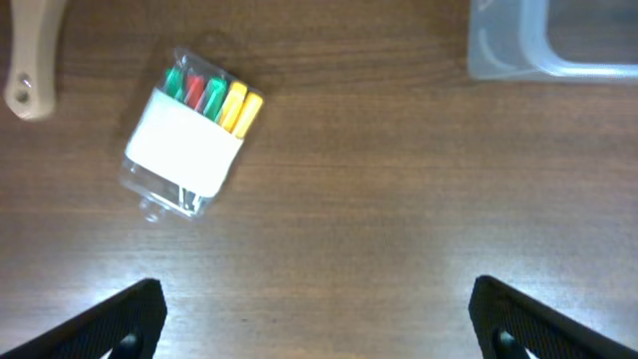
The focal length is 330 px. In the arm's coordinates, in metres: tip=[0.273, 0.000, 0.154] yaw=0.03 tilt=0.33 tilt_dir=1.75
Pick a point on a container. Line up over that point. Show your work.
Container: pixel (541, 40)
Going straight down, the gripper lands at: (328, 195)
Gap right in the picture ≈ 0.099 m
Gap up in the picture ≈ 0.091 m
Picture right, in the arm's axes = (cos(yaw), sin(yaw)) = (cos(0.03), sin(0.03)) = (1.000, 0.030)
Picture up, in the arm's axes = (-sin(yaw), cos(yaw)) = (-0.030, 1.000)
Move = gap right · picture right + gap up · picture up = 0.099 · (1.000, 0.030) + 0.091 · (-0.030, 1.000) = (0.096, 0.094) m
Goal = tip + move = (0.273, 0.000) + (0.096, 0.094) = (0.369, 0.094) m
Distance to move = √(0.096² + 0.094²) = 0.134 m
Lined up before the move (within 0.02 m)? 0.134 ≥ 0.02, so no
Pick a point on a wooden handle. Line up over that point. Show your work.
Wooden handle: pixel (30, 91)
Going straight down, the gripper lands at: (328, 195)
Gap right in the picture ≈ -0.222 m
Gap up in the picture ≈ 0.079 m
Picture right, in the arm's axes = (cos(yaw), sin(yaw)) = (cos(0.03), sin(0.03)) = (1.000, 0.030)
Picture up, in the arm's axes = (-sin(yaw), cos(yaw)) = (-0.030, 1.000)
Move = gap right · picture right + gap up · picture up = -0.222 · (1.000, 0.030) + 0.079 · (-0.030, 1.000) = (-0.224, 0.072) m
Goal = tip + move = (0.273, 0.000) + (-0.224, 0.072) = (0.049, 0.072) m
Distance to move = √((-0.224)² + 0.072²) = 0.235 m
Lined up before the move (within 0.02 m)? 0.235 ≥ 0.02, so no
